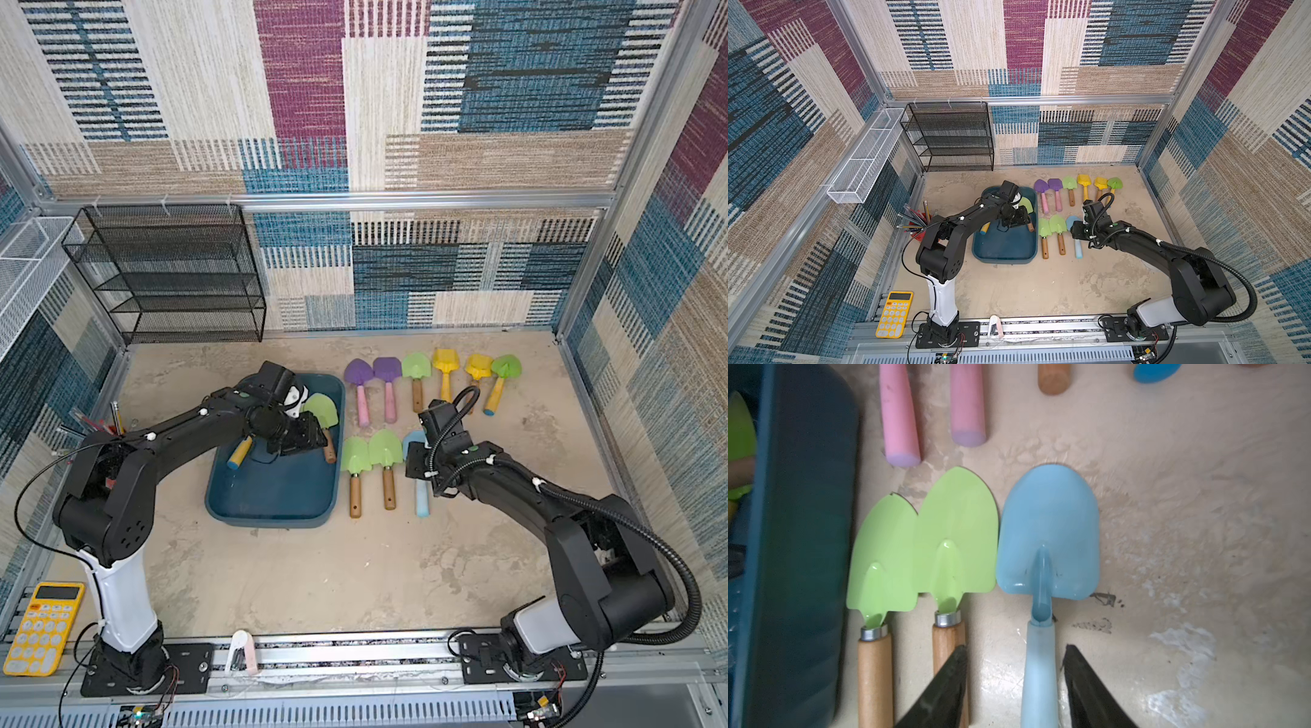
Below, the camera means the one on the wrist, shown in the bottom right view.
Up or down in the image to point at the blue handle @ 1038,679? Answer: down
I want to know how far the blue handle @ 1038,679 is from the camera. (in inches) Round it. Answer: 5 in
